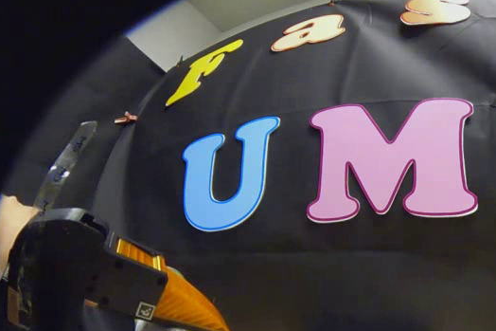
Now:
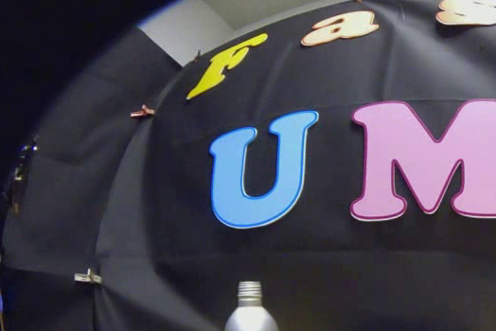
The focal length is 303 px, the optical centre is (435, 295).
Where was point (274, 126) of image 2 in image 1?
[240, 132]
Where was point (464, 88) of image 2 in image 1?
[421, 88]
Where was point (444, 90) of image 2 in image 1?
[401, 91]
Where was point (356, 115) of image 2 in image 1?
[314, 119]
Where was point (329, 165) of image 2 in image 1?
[289, 169]
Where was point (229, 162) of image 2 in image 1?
[199, 168]
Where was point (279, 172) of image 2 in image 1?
[243, 176]
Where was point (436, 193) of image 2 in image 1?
[388, 193]
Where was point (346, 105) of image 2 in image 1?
[306, 110]
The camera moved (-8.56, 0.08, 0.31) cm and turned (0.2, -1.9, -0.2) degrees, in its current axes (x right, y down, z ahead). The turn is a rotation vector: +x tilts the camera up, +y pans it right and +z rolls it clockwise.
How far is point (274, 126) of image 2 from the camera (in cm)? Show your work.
In image 1: (240, 132)
Lens distortion: too large to triangulate
Estimated depth ~ 60.4 cm
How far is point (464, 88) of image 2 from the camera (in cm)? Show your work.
In image 1: (421, 88)
Lens distortion: too large to triangulate
Estimated depth ~ 57.6 cm
